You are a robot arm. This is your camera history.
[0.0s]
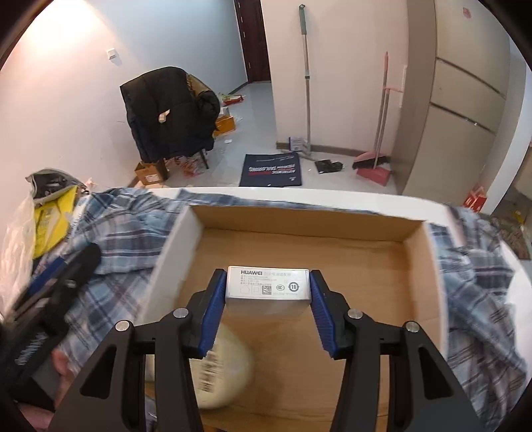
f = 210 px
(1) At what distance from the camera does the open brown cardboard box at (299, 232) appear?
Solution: Approximately 7.9 inches.
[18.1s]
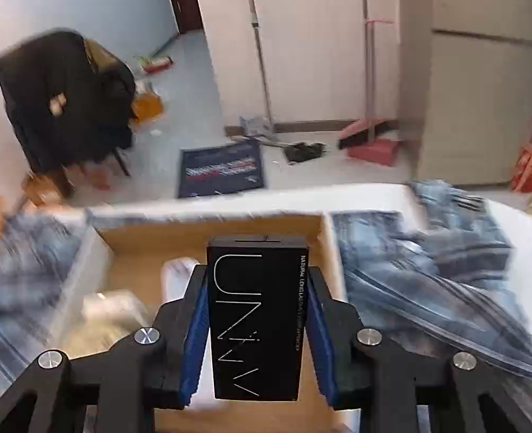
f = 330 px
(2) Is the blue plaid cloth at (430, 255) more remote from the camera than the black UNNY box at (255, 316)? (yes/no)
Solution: Yes.
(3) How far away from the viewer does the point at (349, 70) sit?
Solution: Approximately 56.7 inches.
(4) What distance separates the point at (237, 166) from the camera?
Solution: Approximately 63.2 inches.
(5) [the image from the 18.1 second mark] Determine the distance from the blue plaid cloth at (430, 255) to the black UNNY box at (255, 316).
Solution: Approximately 8.8 inches.
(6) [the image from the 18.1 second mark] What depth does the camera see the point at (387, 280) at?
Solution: Approximately 10.2 inches.
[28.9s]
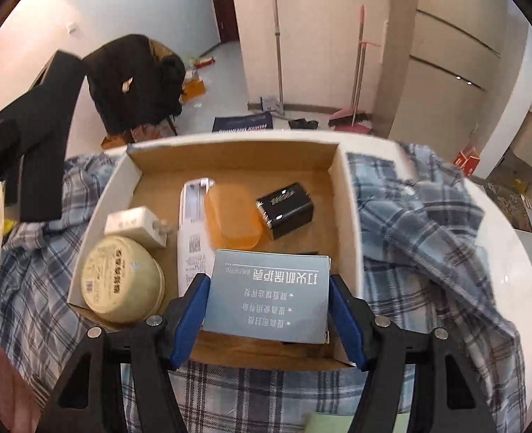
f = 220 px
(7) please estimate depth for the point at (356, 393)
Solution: Approximately 4.6 inches.
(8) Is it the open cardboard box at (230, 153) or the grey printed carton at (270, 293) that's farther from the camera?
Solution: The open cardboard box.
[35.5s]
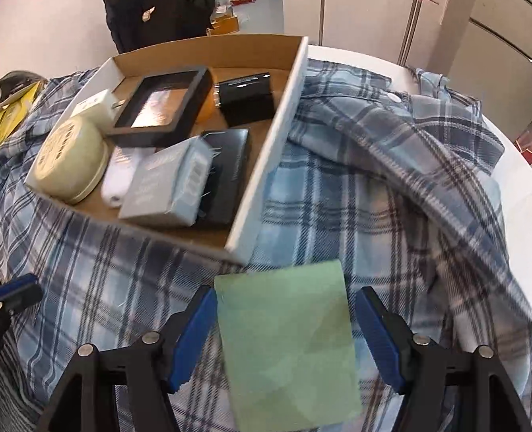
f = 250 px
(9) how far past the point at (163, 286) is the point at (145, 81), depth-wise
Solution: Approximately 1.2 inches.
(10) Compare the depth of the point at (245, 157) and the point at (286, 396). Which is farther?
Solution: The point at (245, 157).
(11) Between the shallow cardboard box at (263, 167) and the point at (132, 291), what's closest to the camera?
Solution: The shallow cardboard box at (263, 167).
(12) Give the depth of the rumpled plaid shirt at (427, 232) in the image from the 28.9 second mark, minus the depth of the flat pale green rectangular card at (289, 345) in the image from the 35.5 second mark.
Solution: 1.6 inches.
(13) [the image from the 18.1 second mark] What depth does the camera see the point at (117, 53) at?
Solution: Approximately 99.8 inches.
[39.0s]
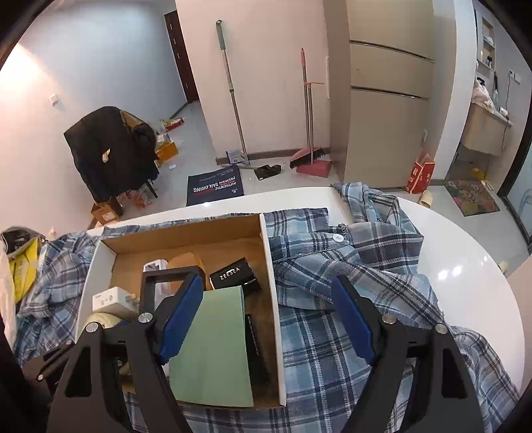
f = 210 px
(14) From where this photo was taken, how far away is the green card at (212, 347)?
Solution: Approximately 5.0 inches.
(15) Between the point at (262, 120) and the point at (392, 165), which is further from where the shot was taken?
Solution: The point at (262, 120).
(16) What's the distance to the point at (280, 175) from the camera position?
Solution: Approximately 58.6 inches.
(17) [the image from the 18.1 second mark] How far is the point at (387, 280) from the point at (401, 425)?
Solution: Approximately 8.7 inches.
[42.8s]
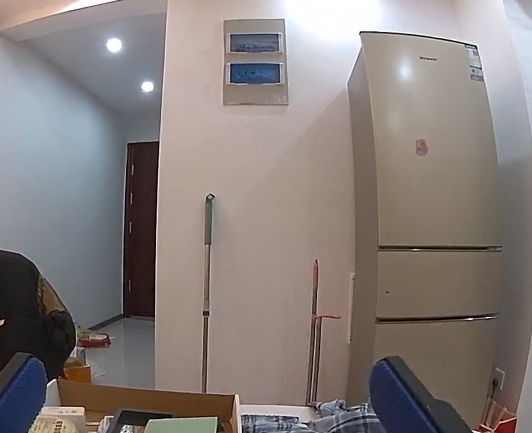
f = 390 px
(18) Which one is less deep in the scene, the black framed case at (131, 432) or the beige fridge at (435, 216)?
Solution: The black framed case.
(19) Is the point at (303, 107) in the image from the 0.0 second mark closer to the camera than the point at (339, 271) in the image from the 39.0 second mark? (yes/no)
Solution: No.
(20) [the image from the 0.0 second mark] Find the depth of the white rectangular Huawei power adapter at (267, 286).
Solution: Approximately 4.2 inches.
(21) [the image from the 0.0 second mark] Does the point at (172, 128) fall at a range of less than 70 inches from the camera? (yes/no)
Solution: Yes.
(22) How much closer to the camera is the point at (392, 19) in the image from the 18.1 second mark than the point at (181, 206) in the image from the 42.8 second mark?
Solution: 23.7 inches.
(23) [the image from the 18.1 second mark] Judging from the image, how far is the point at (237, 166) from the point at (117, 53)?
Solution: Approximately 78.0 inches.
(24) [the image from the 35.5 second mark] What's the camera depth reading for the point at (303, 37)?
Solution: Approximately 6.2 inches.
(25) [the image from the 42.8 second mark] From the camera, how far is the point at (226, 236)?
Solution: Approximately 70.7 inches.
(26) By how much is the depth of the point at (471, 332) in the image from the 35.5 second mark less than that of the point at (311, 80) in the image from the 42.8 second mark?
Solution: 69.7 inches.
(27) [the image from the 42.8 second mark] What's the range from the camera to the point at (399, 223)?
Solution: Approximately 50.9 inches.
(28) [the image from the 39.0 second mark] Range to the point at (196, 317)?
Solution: Approximately 5.6 inches.
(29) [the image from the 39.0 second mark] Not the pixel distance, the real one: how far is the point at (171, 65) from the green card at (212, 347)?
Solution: Approximately 170.2 inches.
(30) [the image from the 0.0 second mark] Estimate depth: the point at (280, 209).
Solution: Approximately 7.2 inches.
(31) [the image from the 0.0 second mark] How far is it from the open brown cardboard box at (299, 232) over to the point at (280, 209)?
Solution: Approximately 1.4 inches.
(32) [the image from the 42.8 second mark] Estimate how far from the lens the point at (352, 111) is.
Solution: Approximately 68.4 inches.
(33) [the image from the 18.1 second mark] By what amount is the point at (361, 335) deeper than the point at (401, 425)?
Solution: Approximately 1.1 inches.
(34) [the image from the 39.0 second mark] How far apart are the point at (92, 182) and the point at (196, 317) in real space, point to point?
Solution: Approximately 59.7 inches.
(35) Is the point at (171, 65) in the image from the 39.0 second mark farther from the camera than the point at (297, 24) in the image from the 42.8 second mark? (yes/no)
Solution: Yes.
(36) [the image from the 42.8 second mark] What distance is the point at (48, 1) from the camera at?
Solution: Approximately 75.3 inches.
